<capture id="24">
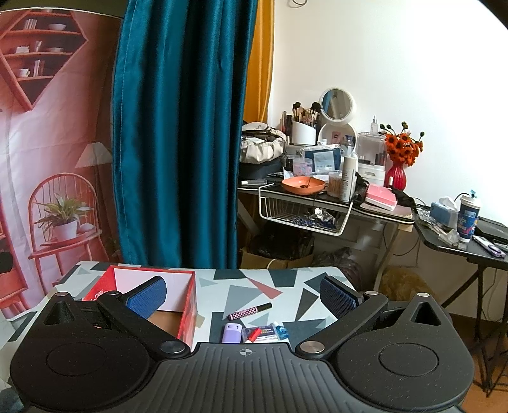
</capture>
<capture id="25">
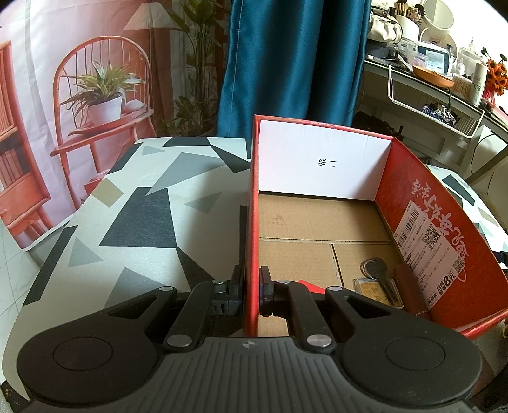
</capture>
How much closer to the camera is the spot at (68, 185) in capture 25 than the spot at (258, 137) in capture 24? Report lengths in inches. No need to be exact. 10
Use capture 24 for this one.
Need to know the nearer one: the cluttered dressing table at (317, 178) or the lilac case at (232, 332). lilac case
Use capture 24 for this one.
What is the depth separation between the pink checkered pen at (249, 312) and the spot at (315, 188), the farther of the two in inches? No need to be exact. 8
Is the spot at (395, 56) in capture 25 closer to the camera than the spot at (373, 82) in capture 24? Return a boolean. True
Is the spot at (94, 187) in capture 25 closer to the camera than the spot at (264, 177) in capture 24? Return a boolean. True
